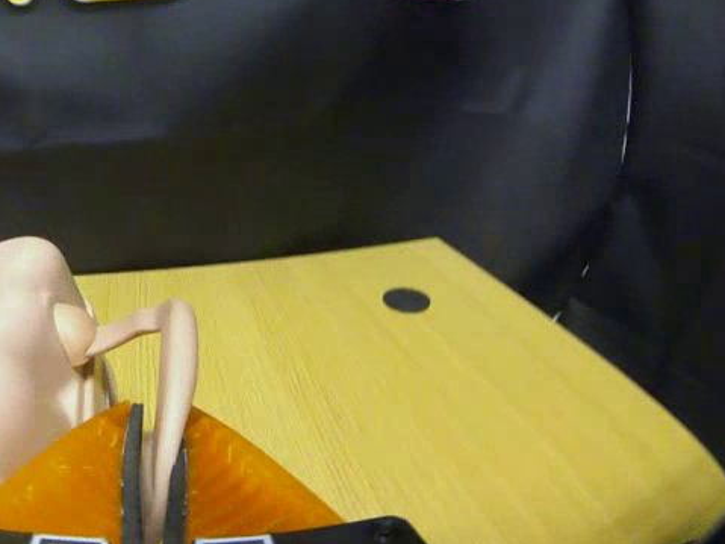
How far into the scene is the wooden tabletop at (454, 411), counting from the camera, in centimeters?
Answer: Relative to the camera, the wooden tabletop at (454, 411) sits at a depth of 42.0 centimeters.
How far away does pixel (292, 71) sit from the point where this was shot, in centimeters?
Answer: The camera is separated from pixel (292, 71) by 47.9 centimeters.
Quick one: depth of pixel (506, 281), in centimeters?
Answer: The distance between the lens and pixel (506, 281) is 80.2 centimeters.
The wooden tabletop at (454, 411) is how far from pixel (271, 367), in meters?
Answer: The estimated distance from the wooden tabletop at (454, 411) to pixel (271, 367) is 0.178 meters.
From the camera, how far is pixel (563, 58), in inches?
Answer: The z-distance from the camera to pixel (563, 58) is 24.8 inches.
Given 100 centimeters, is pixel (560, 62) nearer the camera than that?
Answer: yes
